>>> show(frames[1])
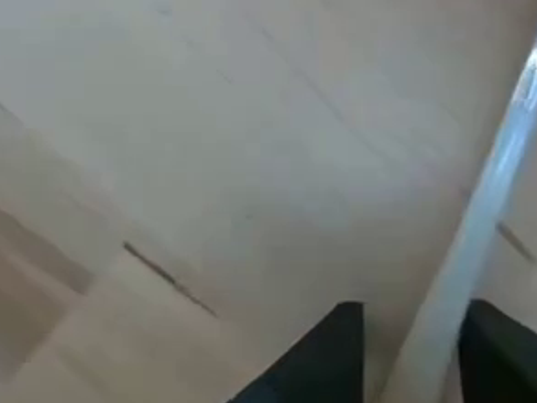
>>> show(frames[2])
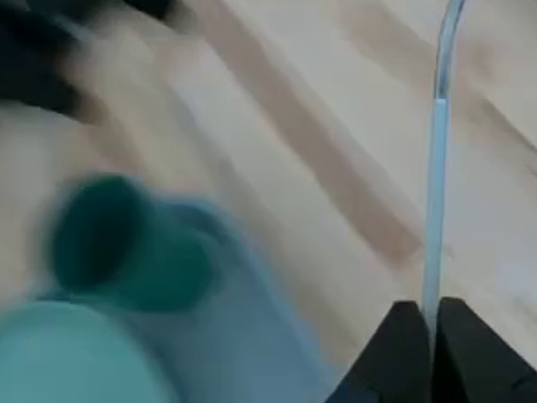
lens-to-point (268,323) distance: 42.7 cm
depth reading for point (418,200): 41.9 cm
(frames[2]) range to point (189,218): 47.2 cm
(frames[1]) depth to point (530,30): 10.3 cm
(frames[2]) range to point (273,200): 47.1 cm
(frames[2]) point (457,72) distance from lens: 44.9 cm
